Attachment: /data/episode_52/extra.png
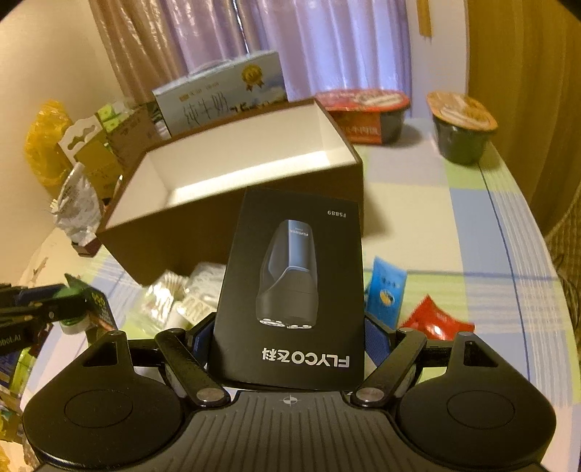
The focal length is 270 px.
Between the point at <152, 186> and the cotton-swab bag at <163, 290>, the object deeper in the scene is the point at <152, 186>.
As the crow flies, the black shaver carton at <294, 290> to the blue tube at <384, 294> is 7 inches.
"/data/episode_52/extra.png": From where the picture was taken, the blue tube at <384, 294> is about 11 inches away.
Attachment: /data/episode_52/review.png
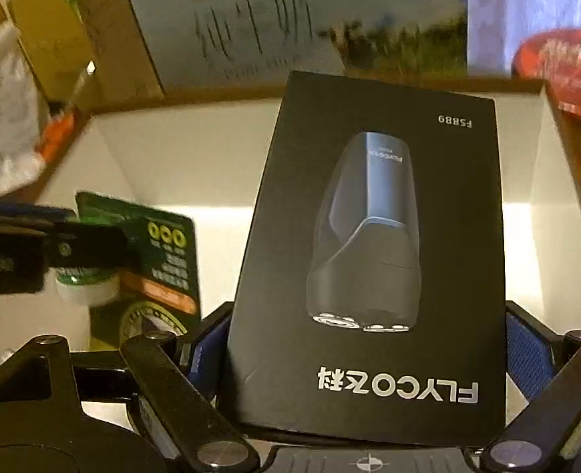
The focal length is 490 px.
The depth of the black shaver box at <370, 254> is 5 inches.
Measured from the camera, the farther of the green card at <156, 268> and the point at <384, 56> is the point at <384, 56>.
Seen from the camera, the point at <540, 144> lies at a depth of 12 inches.
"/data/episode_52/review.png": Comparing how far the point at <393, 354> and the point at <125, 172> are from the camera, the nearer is the point at <393, 354>.
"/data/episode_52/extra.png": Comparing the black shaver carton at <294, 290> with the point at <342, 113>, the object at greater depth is the point at <342, 113>.
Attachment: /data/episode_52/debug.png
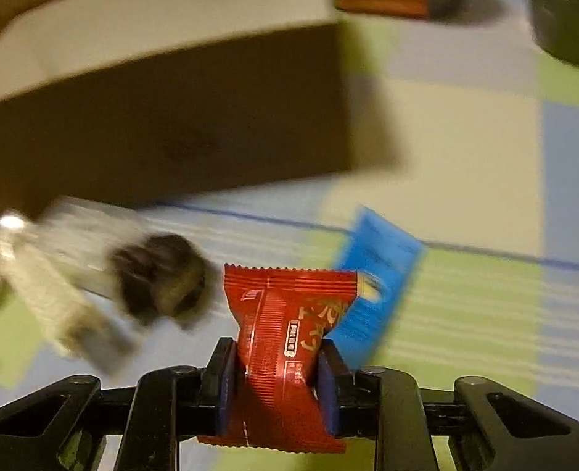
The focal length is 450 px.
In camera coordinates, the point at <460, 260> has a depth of 10 inches.
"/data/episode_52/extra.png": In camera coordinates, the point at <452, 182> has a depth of 15 inches.
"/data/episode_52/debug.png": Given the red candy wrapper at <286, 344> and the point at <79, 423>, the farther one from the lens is the red candy wrapper at <286, 344>.
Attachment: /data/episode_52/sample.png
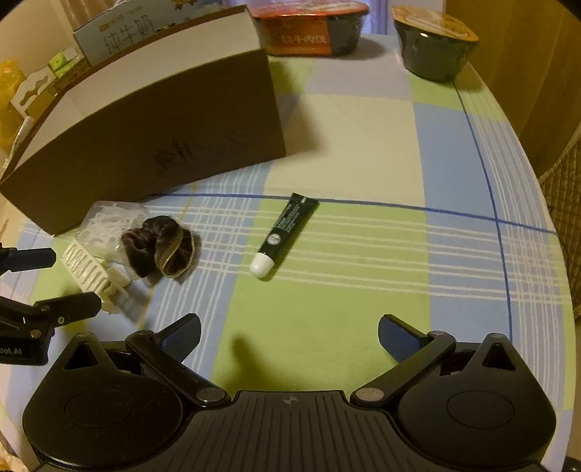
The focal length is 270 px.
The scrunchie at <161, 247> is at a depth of 8 inches.
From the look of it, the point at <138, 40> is 13 inches from the camera.
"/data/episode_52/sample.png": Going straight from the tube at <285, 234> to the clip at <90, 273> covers 7 inches.
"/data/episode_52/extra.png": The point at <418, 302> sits 11 inches from the camera.
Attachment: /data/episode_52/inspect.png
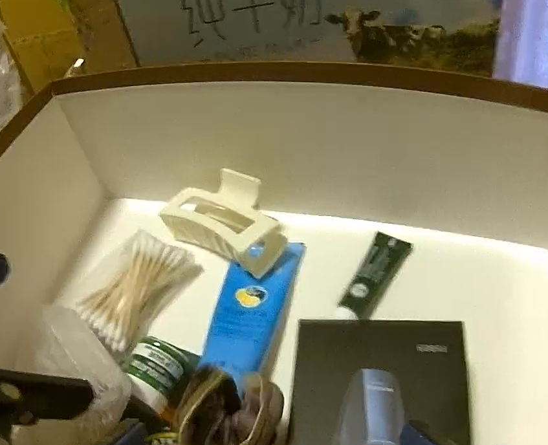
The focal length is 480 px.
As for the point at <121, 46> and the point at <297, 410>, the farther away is the point at <121, 46>.
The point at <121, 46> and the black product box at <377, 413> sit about 43 inches from each other.
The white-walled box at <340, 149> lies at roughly 11 inches from the camera.
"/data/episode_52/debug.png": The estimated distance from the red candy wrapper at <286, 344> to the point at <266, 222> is 7 inches.
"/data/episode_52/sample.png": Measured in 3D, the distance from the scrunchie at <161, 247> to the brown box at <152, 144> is 4 inches.
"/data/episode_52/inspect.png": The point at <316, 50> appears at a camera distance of 13 inches.
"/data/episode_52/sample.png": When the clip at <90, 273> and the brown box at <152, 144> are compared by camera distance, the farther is the brown box.
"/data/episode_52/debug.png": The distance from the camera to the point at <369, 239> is 11 inches.
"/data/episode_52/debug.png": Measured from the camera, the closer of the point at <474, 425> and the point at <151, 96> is the point at <474, 425>.
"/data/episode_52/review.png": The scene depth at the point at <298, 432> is 4 inches.
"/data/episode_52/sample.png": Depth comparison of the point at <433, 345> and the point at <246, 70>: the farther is the point at <246, 70>.
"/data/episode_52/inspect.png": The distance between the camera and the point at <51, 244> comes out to 13 inches.
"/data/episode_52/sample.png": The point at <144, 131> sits 8 inches from the camera.
